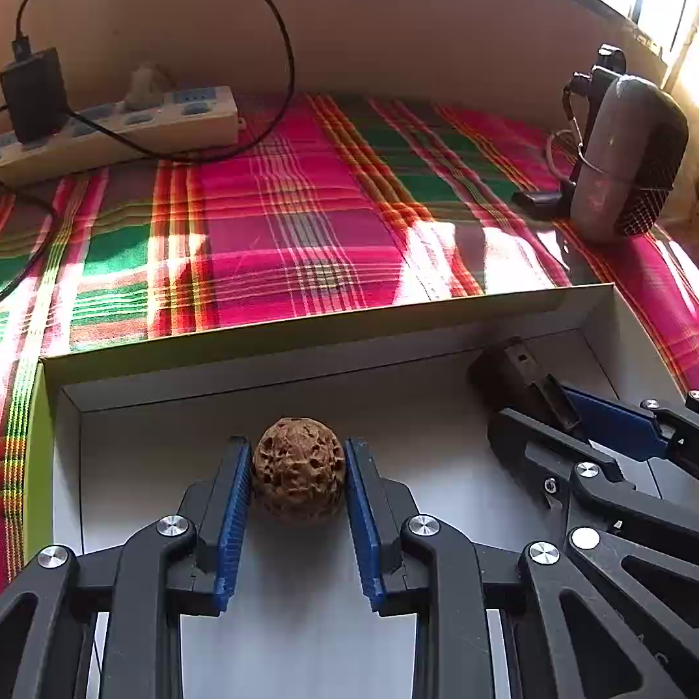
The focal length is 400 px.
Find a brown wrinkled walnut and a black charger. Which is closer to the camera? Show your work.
Brown wrinkled walnut: at (299, 468), depth ≈ 10.3 cm
Black charger: at (34, 94), depth ≈ 19.9 cm
Comparison: 10.3 < 19.9
Answer: brown wrinkled walnut
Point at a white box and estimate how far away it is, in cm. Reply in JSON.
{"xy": [328, 322], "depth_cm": 12.4}
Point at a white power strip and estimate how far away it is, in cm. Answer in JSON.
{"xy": [100, 153], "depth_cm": 23.3}
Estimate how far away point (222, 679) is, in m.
0.086
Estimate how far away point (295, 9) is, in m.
0.270
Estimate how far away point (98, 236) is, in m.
0.194
